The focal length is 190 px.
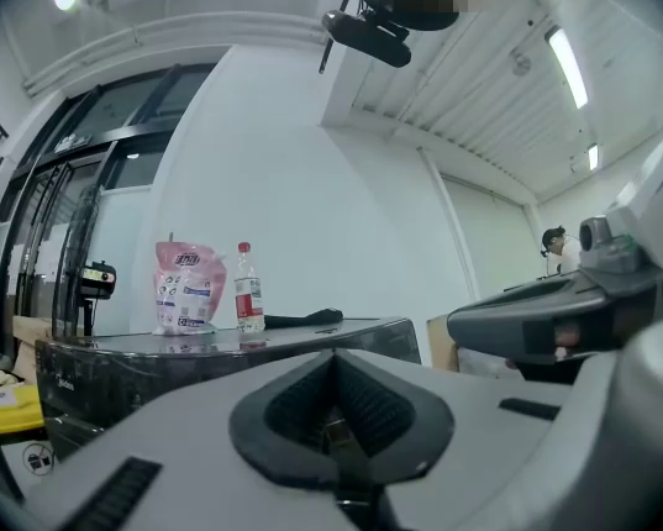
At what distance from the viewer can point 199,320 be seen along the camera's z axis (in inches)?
15.57

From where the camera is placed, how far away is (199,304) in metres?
0.403

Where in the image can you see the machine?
(179, 362)

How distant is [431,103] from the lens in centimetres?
133.8

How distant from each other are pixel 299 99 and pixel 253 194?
106.7 cm

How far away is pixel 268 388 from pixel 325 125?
166.5 centimetres

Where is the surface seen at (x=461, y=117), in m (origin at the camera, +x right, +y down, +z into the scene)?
(1.458, -1.621, 1.473)

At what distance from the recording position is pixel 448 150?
174.2cm

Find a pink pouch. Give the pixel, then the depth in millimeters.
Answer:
(185, 288), 395 millimeters

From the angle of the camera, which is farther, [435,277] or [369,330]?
[435,277]

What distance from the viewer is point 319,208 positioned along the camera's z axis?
1.078 metres

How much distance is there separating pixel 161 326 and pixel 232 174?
92.2 centimetres

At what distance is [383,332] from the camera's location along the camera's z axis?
0.231 meters

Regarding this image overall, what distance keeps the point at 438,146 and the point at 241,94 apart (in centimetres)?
204.7

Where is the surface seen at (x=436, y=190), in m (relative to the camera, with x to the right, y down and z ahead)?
(0.970, -0.679, 1.510)

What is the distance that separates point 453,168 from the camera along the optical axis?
1901 mm

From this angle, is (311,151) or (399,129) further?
(399,129)

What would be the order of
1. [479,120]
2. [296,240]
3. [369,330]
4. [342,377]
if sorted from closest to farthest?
[342,377] < [369,330] < [296,240] < [479,120]

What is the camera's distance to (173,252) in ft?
1.344
